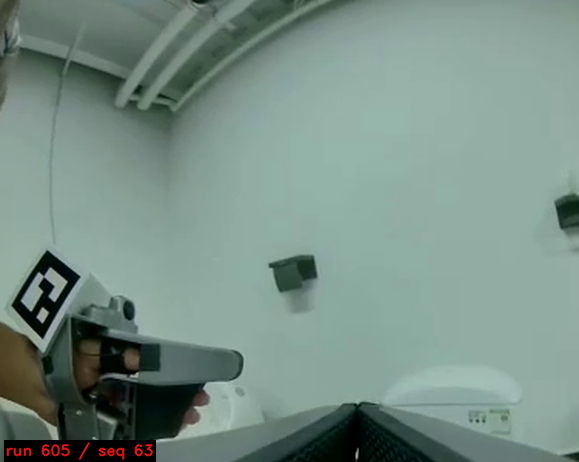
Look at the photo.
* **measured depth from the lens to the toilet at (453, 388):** 0.37 meters
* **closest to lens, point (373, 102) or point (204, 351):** point (204, 351)
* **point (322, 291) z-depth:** 0.96 meters
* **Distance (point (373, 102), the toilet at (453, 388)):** 1.08 meters
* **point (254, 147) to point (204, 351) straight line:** 1.28 meters
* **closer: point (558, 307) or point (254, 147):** point (558, 307)
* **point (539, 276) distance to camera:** 0.46 meters
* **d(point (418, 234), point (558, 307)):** 0.57 meters
